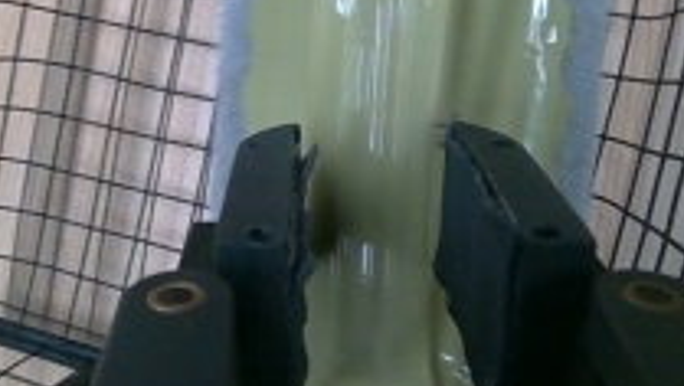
What's the depth of the surface at x=538, y=338 in this frame in centimeters?
8.0
What is the direct line distance between the surface at x=646, y=24 and the surface at x=119, y=168 in centimeters?
12.8
How far into the scene is the surface at x=132, y=358, counting from the camera in centimeters?
6.3
Please verify whether the lens is less than 10 cm from the surface at x=148, y=299.
yes
Depth comparison between the surface at x=564, y=266 and the surface at x=646, y=24: which is farther?
surface at x=646, y=24
What's the depth to the surface at x=646, y=332 in centimeters?
6.8
Give me the depth of the surface at x=119, y=168. Report lengths in centimeters.
17.7
